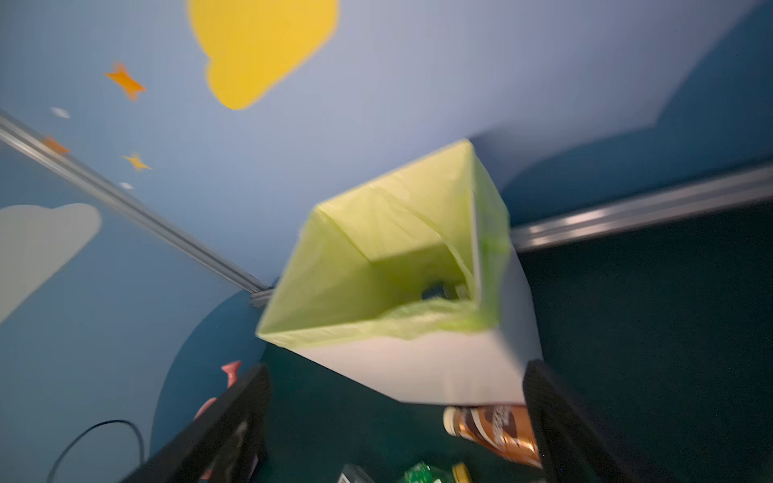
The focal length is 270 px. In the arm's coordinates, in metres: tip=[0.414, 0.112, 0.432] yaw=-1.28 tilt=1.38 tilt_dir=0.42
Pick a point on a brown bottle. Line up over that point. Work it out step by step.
Brown bottle: pixel (497, 426)
Going straight down, the gripper lands: below the picture
Error right in the picture ≈ -0.049 m
Error up in the picture ≈ 0.072 m
Picture right, in the arm's axes = (cos(yaw), sin(yaw)) = (cos(-1.28), sin(-1.28)) = (0.287, -0.958)
Picture up, in the arm's axes = (-sin(yaw), cos(yaw)) = (0.958, 0.287)
Move = error right * picture right + error up * picture up = -0.049 * (0.287, -0.958) + 0.072 * (0.958, 0.287) = (0.055, 0.068) m
Goal = tip + move = (0.414, 0.112) + (0.055, 0.068) = (0.469, 0.180) m
Distance to move = sqrt(0.055^2 + 0.068^2) = 0.087 m
Already lined up (within 0.02 m)? 0.087 >= 0.02, so no
